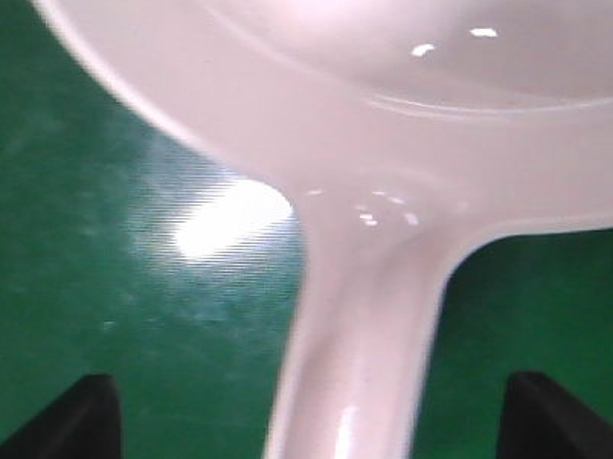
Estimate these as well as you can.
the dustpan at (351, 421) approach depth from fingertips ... 30 millimetres
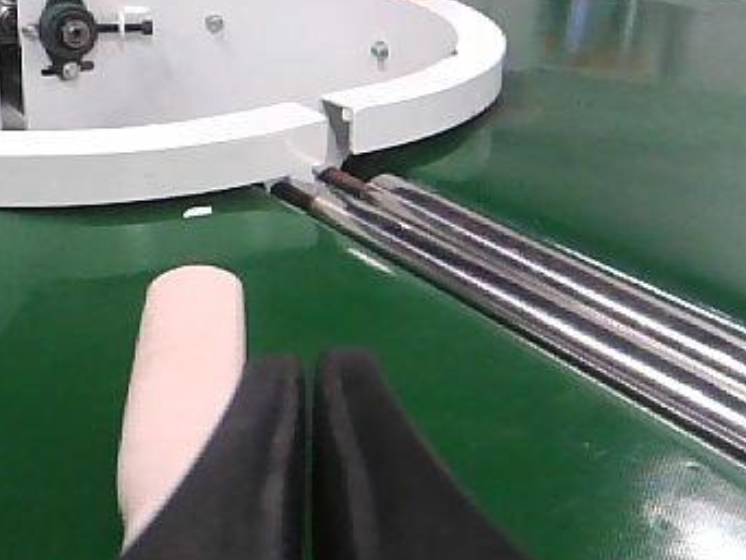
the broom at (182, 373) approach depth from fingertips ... 209 millimetres
